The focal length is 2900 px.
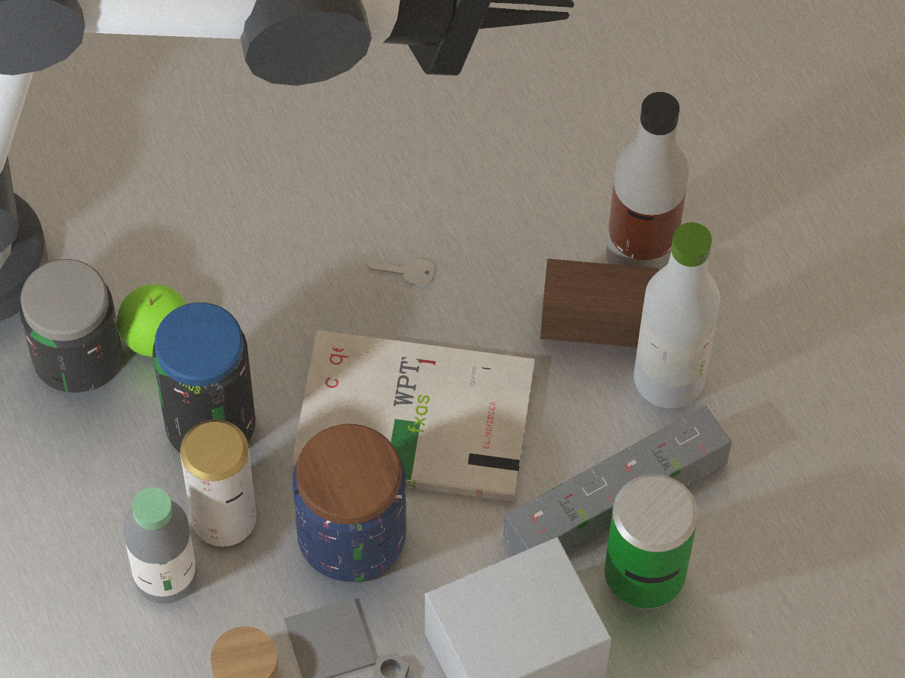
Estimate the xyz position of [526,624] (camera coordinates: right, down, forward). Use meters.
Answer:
(0.057, 0.220, 2.237)

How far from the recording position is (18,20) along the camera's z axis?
2.09 meters

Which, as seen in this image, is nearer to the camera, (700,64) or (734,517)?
(734,517)

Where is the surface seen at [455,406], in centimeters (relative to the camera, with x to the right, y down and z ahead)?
(0.3, 5.6, 240.3)

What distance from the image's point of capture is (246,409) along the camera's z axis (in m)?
2.35

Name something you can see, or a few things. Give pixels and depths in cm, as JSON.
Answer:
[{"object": "book", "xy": [424, 408], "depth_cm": 240.2}, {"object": "jar", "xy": [350, 502], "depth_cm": 224.0}]

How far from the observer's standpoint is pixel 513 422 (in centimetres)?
239.7

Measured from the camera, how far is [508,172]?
2526 millimetres

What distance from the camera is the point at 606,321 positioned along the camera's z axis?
241.1 centimetres

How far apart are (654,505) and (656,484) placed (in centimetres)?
1.8

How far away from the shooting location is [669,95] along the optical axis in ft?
7.52

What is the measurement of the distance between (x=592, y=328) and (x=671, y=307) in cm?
15.1

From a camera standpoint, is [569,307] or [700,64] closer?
[569,307]

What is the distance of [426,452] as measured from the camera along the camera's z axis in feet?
7.82

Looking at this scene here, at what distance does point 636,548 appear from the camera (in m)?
2.23

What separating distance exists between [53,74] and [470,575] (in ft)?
2.10

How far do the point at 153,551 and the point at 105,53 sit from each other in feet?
1.77
